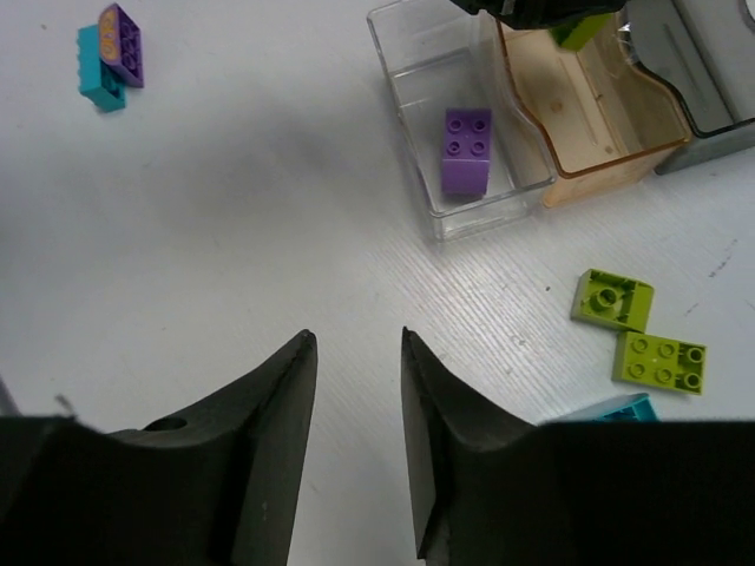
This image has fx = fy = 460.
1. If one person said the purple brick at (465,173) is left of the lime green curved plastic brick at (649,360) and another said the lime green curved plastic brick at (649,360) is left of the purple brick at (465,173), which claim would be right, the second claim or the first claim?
the first claim
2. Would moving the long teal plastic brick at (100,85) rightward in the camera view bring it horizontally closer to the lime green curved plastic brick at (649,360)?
yes
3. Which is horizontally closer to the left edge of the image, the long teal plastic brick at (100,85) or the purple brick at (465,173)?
the long teal plastic brick
